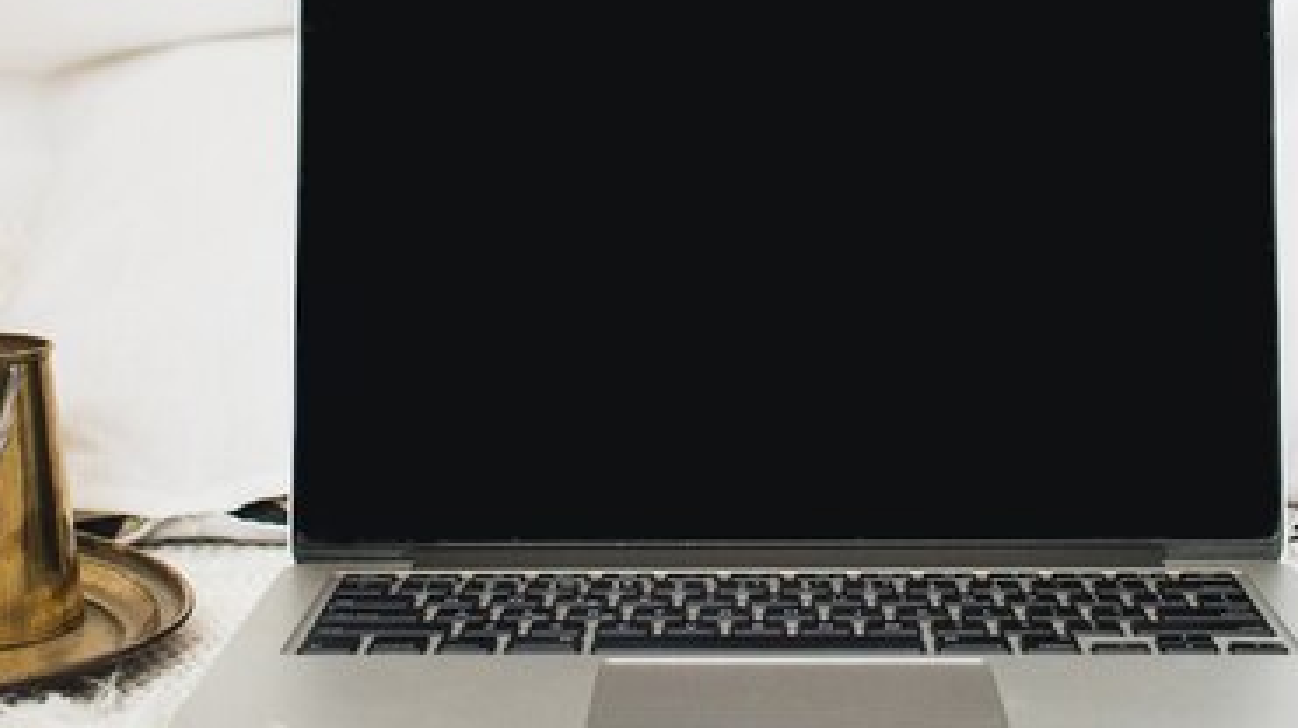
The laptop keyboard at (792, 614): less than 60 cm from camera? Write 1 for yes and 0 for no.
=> 0
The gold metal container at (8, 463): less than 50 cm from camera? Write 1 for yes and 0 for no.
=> 0
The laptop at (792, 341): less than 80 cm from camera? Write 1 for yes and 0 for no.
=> 0
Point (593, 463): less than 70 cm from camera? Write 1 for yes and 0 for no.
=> 0
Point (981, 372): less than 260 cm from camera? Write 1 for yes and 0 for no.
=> 1
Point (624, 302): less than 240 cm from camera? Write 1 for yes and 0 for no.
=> 1
